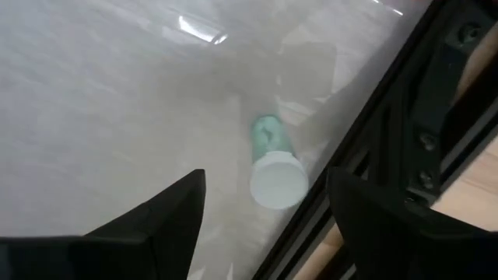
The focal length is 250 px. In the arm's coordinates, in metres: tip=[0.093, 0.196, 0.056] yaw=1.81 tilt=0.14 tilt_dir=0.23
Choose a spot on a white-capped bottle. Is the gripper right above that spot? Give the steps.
White-capped bottle: pixel (274, 168)
Spot straight below the gripper: (272, 181)
Error right in the picture ≈ 0.000 m
Error up in the picture ≈ 0.009 m
Picture right, in the arm's axes = (cos(yaw), sin(yaw)) = (cos(1.81), sin(1.81)) = (-0.237, 0.972)
Picture up, in the arm's axes = (-sin(yaw), cos(yaw)) = (-0.972, -0.237)
Move = error right × picture right + error up × picture up = 0.000 × (-0.237, 0.972) + 0.009 × (-0.972, -0.237) = (-0.009, -0.002) m
Target = tip + move = (0.093, 0.196) + (-0.009, -0.002) = (0.084, 0.194) m
Length of the move = √((-0.009)² + (-0.002)²) = 0.009 m
Lined up (within 0.02 m)? 0.009 < 0.02, so yes
